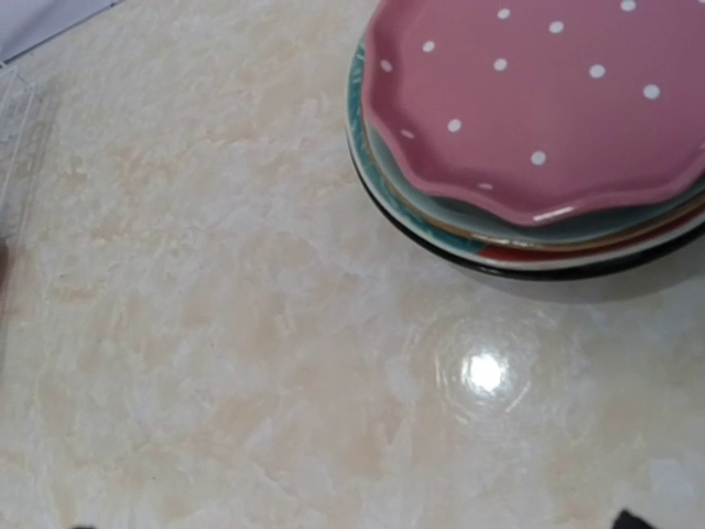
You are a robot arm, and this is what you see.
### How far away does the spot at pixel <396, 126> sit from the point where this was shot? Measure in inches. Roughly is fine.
It's roughly 10 in from the lens.

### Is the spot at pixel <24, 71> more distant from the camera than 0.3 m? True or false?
True.

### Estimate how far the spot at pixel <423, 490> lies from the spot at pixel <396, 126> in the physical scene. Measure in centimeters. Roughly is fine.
I'd say 17 cm.

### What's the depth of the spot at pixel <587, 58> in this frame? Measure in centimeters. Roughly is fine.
Maybe 21 cm.

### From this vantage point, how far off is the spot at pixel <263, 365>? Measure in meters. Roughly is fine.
About 0.31 m.

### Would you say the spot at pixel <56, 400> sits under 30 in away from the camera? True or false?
True.

